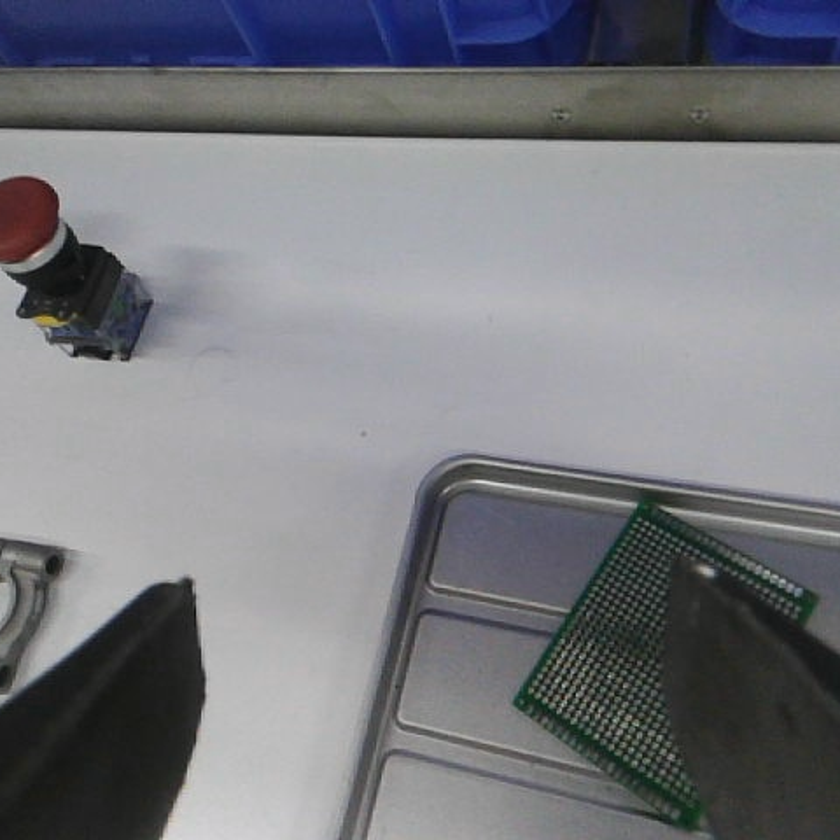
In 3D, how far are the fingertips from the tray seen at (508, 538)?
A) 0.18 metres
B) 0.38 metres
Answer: A
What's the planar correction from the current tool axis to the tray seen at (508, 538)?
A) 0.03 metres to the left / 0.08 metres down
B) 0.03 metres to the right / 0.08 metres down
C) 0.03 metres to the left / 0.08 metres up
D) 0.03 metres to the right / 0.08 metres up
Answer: B
